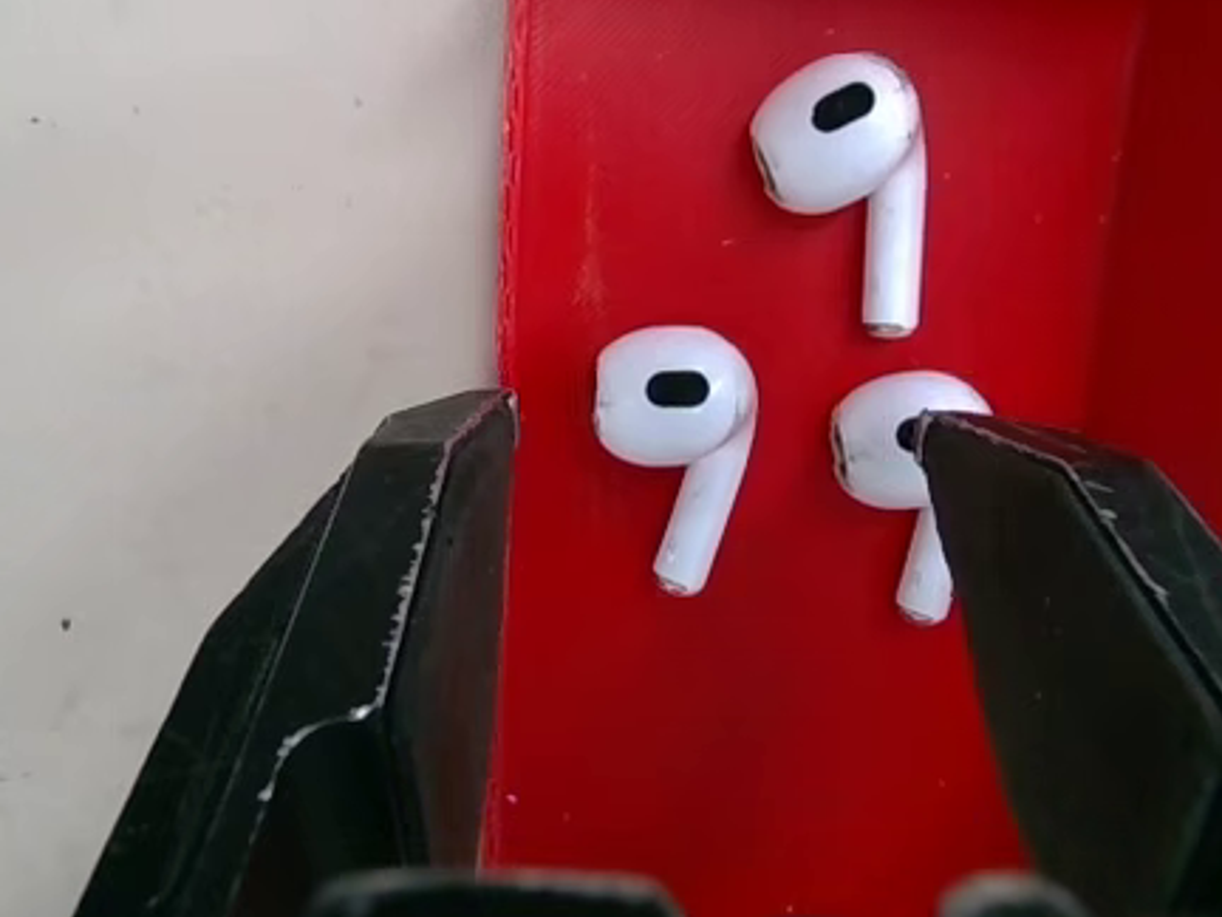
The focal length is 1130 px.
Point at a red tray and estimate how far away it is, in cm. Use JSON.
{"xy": [1104, 4], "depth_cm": 12.2}
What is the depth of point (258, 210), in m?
0.123
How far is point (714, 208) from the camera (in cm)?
12.5
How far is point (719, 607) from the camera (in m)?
0.134
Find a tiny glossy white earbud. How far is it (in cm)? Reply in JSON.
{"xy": [835, 137], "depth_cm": 11.3}
